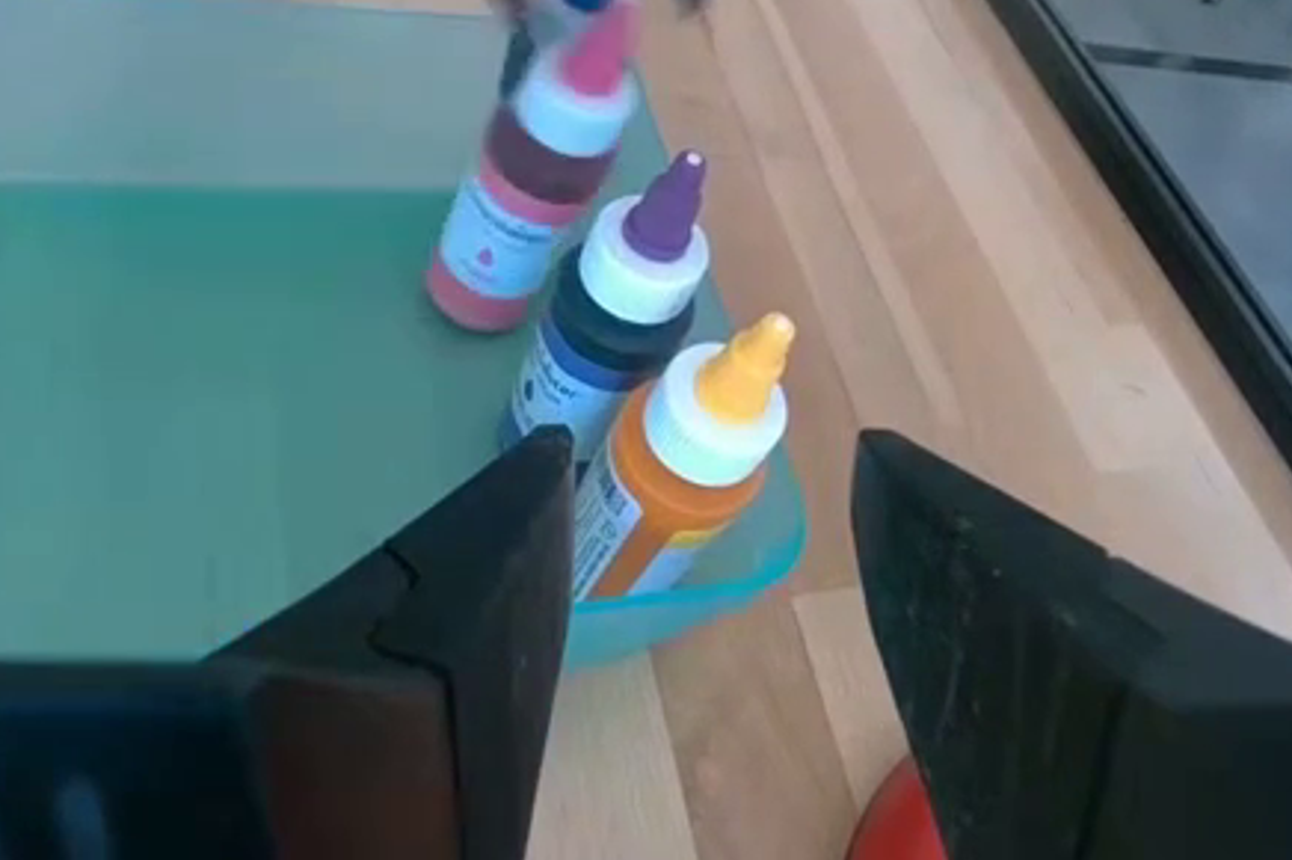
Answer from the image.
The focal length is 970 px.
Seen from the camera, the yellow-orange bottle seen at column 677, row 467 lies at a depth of 200 mm.
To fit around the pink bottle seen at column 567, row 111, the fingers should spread 32 mm.
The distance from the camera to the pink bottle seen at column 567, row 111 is 240 mm.
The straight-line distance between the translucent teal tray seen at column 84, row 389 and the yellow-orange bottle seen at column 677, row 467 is 166 mm.
